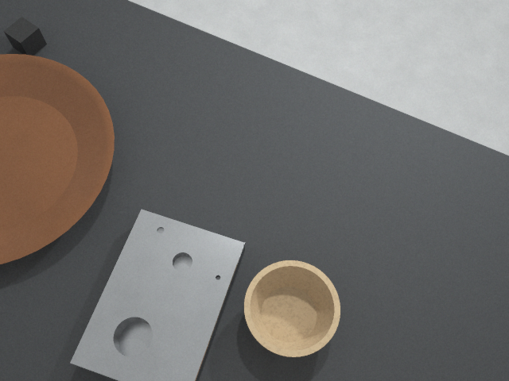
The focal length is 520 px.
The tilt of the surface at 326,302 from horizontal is 71 degrees.
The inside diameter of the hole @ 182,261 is 0.017 m.
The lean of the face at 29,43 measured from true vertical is 0 degrees.
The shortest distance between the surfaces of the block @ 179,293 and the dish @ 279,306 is 0.017 m.
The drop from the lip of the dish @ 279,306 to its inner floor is 0.029 m.
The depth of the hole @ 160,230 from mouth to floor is 0.003 m.
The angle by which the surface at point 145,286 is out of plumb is 90 degrees.
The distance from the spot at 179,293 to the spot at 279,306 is 0.086 m.
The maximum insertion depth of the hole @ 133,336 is 0.021 m.
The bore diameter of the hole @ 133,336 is 0.031 m.
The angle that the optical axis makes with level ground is 65 degrees.
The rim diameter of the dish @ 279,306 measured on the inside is 0.067 m.
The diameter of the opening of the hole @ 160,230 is 0.006 m.
